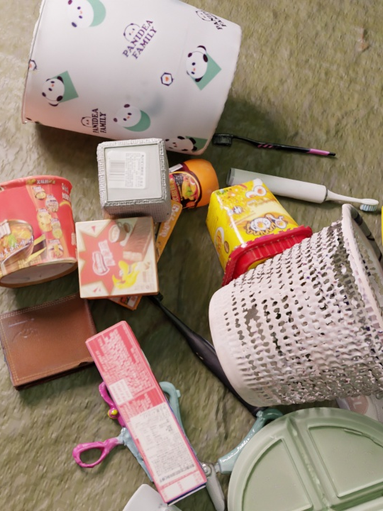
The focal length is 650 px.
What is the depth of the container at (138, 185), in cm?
79.4
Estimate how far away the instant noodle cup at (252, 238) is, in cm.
86.5
